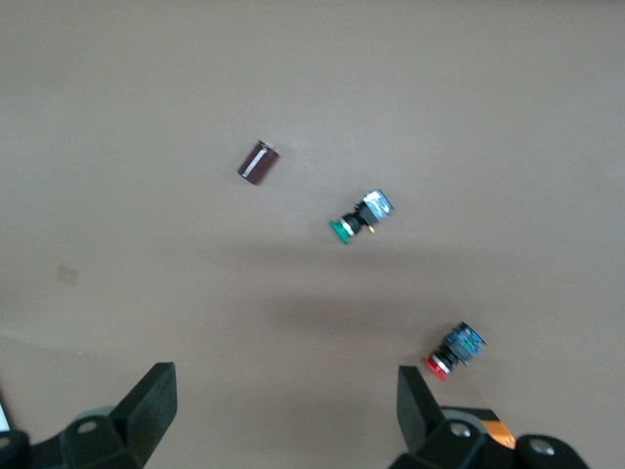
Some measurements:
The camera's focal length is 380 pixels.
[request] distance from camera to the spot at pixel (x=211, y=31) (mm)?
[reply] 489
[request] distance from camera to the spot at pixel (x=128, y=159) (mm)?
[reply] 512
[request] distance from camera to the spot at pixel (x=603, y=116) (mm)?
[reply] 482
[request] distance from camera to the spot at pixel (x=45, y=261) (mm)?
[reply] 533
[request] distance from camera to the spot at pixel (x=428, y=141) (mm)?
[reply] 493
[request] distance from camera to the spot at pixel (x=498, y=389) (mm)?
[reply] 530
